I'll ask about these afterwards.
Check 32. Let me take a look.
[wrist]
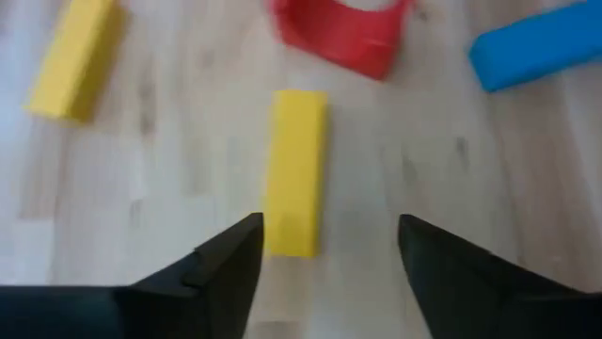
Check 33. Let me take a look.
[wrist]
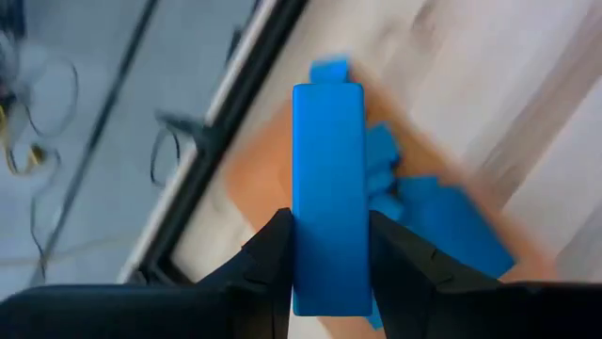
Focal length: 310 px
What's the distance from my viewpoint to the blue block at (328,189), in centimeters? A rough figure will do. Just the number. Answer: 9
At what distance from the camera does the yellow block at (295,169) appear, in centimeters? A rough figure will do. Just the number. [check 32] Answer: 14
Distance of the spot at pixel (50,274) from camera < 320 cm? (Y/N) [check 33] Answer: Y.
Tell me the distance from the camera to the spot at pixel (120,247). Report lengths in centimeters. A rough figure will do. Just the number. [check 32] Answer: 16
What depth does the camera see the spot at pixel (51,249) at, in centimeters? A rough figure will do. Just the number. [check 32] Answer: 16
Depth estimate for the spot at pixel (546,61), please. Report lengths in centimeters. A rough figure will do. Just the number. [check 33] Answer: 21
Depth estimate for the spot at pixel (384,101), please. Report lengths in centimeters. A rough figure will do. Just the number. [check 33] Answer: 25
